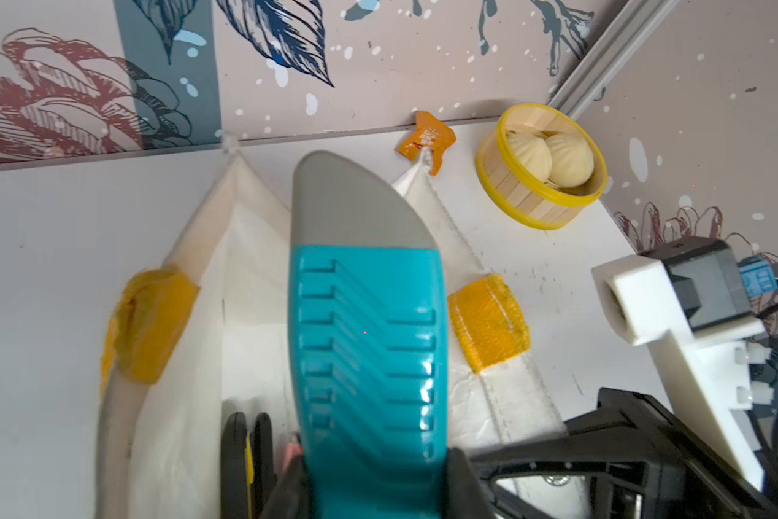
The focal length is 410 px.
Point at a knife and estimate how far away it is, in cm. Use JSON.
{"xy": [370, 373], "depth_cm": 8.0}
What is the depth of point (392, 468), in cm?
7.8
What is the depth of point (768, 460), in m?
0.171
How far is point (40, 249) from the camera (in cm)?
37.2
